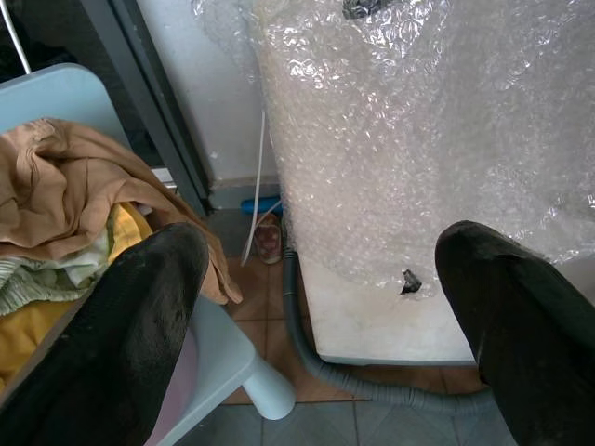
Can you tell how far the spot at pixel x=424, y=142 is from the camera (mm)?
around 290 millimeters
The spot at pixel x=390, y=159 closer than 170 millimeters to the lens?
no
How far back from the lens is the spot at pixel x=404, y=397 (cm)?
around 82.4 centimeters
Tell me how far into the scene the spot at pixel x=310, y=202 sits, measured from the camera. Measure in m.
around 0.368 meters
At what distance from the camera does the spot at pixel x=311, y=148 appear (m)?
around 0.319 meters
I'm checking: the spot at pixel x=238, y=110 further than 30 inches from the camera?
yes
